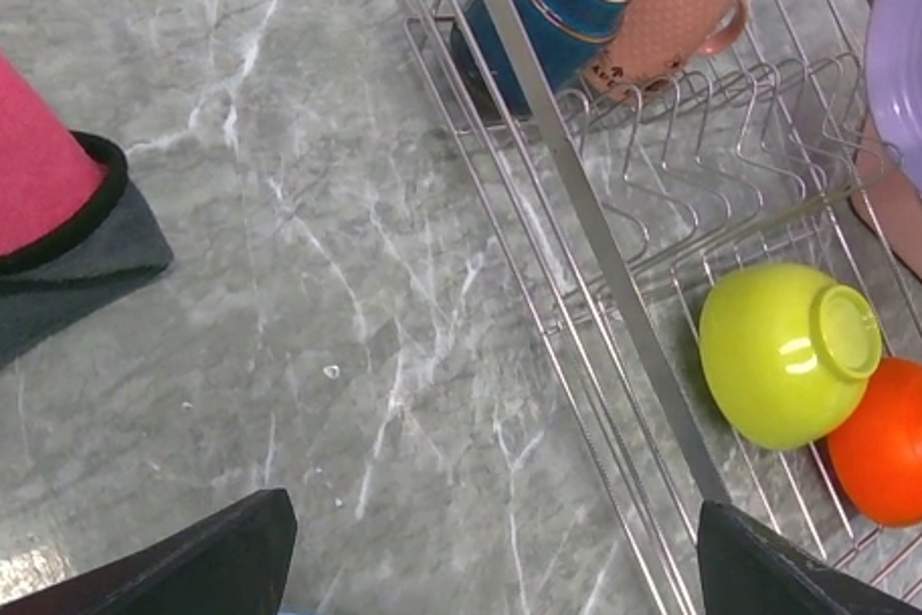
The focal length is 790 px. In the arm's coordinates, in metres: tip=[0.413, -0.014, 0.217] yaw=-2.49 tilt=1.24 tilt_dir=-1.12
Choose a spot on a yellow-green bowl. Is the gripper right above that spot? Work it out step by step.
Yellow-green bowl: pixel (791, 338)
Spot straight below the gripper: (252, 593)
Error right in the image ~ 0.245 m
Error up in the image ~ 0.139 m
Image right, in the arm's axes = (cos(yaw), sin(yaw)) = (cos(-2.49), sin(-2.49)) = (-0.795, -0.606)
Image up, in the arm's axes = (-sin(yaw), cos(yaw)) = (0.606, -0.795)
Move = error right * image right + error up * image up = 0.245 * (-0.795, -0.606) + 0.139 * (0.606, -0.795) = (-0.111, -0.259) m
Goal = tip + move = (0.413, -0.014) + (-0.111, -0.259) = (0.302, -0.273) m
Distance to move = sqrt((-0.111)**2 + (-0.259)**2) = 0.282 m
Lined up (within 0.02 m)? 0.282 >= 0.02, so no
